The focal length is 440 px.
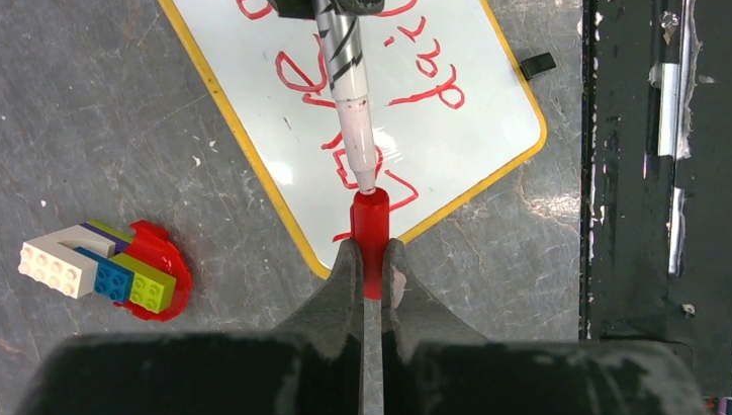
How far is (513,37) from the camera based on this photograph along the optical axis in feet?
1.106

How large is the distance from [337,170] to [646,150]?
25.1cm

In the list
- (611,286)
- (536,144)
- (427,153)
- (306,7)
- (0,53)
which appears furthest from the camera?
(0,53)

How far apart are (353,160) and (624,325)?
353 mm

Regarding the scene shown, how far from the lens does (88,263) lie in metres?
0.411

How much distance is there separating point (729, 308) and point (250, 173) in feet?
1.402

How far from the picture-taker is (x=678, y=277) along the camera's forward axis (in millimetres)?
346

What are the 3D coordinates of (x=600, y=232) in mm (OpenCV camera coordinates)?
(194, 20, 355)

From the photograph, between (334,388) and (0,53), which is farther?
(0,53)

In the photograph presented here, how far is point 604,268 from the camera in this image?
1.186 feet

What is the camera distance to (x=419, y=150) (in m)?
0.278

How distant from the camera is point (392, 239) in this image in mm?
142

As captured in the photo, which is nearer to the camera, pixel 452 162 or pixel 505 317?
pixel 452 162

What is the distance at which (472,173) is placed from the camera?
0.293 metres

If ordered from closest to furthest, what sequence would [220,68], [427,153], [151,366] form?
1. [151,366]
2. [220,68]
3. [427,153]

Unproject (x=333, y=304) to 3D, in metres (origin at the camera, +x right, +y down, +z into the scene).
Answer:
(-0.007, 0.020, 0.091)

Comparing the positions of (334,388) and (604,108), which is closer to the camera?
(334,388)

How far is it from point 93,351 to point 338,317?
0.053m

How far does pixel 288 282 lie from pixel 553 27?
32.8 cm

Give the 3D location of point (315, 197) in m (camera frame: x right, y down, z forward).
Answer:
(-0.028, -0.006, 0.247)

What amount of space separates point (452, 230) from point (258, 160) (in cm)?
20.6

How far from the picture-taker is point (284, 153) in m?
0.243

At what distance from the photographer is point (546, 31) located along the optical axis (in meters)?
0.331
